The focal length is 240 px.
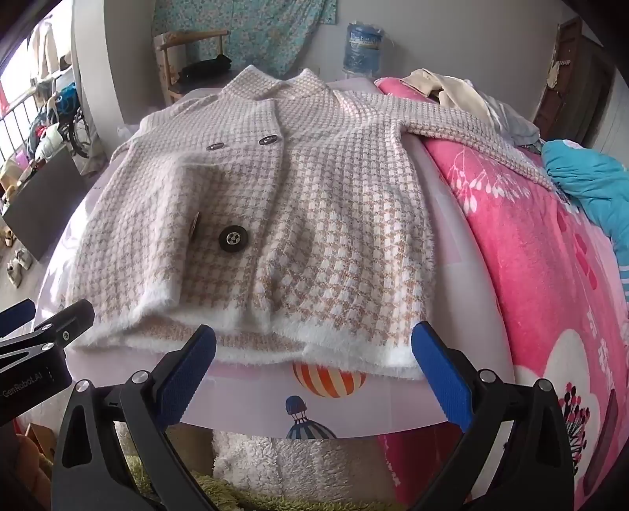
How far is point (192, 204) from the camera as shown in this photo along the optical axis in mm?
202

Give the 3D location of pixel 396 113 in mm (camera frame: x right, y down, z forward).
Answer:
(162, -283, 382)

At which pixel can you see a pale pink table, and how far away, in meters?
(252, 397), 0.160 meters

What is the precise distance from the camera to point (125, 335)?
0.167m

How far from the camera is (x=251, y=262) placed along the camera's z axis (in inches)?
7.90

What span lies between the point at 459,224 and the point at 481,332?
5.24 inches

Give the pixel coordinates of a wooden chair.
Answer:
(195, 39)

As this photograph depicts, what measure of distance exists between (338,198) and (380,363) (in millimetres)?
168

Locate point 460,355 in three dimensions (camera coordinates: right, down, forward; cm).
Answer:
(5.6, 3.6, 7.4)

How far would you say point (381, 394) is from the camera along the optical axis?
0.531ft

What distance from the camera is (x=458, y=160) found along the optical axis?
317 mm

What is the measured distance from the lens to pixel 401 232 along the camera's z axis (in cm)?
21.7

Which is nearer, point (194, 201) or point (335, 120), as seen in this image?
point (194, 201)

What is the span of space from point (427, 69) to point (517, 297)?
2.090m

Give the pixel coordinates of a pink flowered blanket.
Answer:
[531,256]

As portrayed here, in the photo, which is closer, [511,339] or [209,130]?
[511,339]

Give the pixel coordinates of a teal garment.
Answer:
[586,185]

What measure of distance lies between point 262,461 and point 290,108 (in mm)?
545

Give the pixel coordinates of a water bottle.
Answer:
[364, 49]

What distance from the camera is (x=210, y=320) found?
0.559 feet

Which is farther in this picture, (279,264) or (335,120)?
(335,120)

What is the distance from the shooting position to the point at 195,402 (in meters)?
0.154
